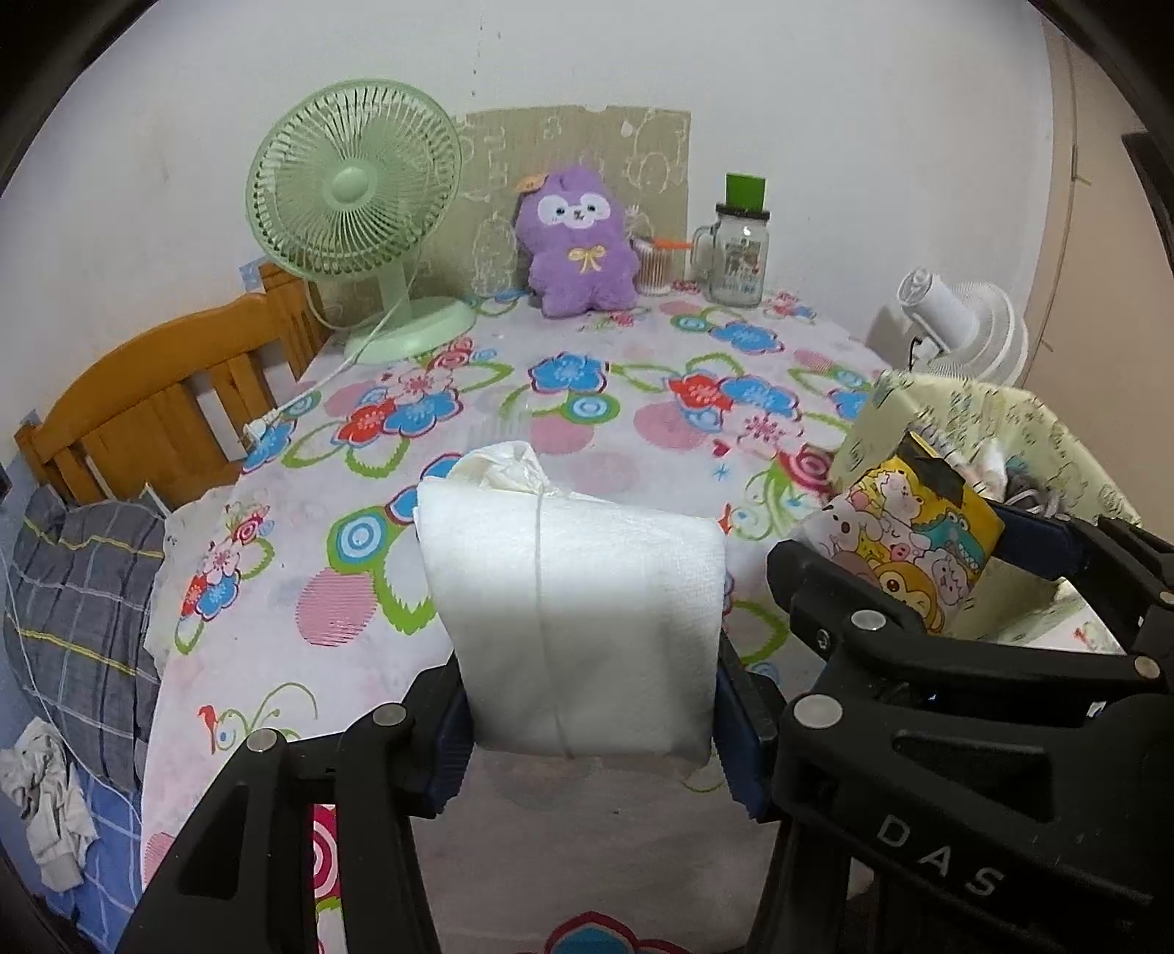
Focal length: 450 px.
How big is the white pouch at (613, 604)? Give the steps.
Real size: about 6.3 cm
Opposite edges: (428, 590), (722, 613)
Apparent size = sqrt((722 - 428)^2 + (613 - 590)^2) = 295 px
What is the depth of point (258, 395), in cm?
56.8
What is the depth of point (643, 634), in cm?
8.7
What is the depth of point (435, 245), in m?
0.535
